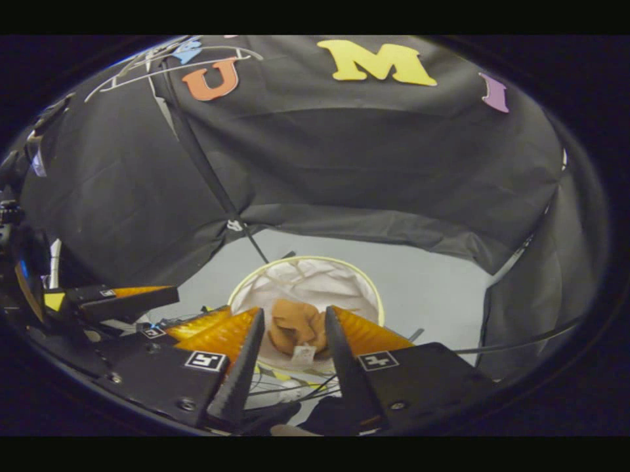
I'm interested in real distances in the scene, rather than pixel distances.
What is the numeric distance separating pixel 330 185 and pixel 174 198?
0.799 meters

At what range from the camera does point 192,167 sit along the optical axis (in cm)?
70.1

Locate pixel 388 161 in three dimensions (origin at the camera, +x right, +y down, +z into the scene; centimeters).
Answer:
(30.8, -34.8, 71.1)

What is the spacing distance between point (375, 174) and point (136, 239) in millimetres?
1353

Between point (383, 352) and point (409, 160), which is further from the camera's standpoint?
point (409, 160)

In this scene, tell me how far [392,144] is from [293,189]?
519 millimetres

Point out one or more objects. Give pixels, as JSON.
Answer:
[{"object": "garment", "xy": [293, 328]}]

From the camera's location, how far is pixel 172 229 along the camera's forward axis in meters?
1.013

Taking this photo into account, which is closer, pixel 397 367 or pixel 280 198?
pixel 397 367

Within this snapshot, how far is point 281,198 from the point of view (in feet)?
3.203

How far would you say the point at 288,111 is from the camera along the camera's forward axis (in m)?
0.577

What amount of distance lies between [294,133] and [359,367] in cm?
80.0

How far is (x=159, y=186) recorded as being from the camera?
0.723m

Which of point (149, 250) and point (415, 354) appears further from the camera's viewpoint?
point (149, 250)

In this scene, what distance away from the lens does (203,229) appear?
111.1 cm

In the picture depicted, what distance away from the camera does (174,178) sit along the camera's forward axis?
718 millimetres

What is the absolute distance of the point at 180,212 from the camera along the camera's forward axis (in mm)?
924
